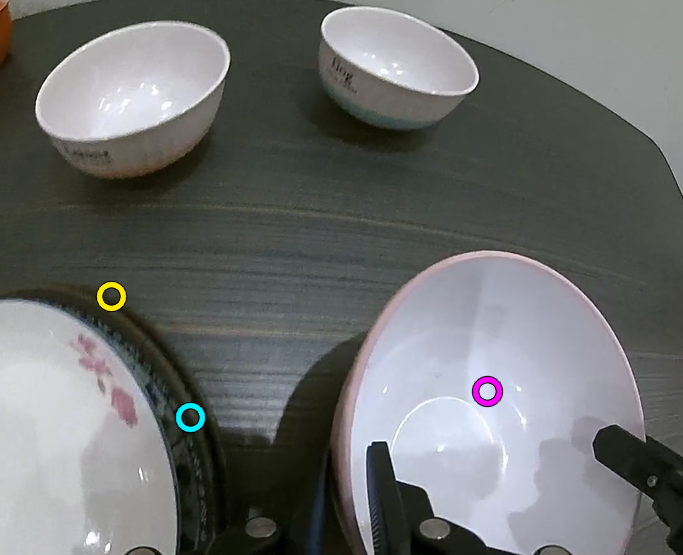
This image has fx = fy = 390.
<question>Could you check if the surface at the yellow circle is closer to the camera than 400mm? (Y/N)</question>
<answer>Y.</answer>
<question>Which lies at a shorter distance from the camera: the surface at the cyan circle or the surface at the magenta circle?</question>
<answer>The surface at the cyan circle.</answer>
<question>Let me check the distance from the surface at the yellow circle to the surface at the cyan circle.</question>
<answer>82mm.</answer>
